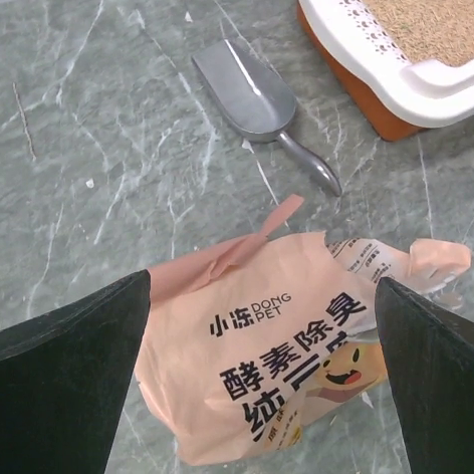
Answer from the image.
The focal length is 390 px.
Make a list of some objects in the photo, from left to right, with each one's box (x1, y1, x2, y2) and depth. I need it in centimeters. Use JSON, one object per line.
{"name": "pink plastic bag", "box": [136, 196, 379, 465], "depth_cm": 25.0}
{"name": "gray metal scoop", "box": [192, 40, 342, 197], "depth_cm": 46.6}

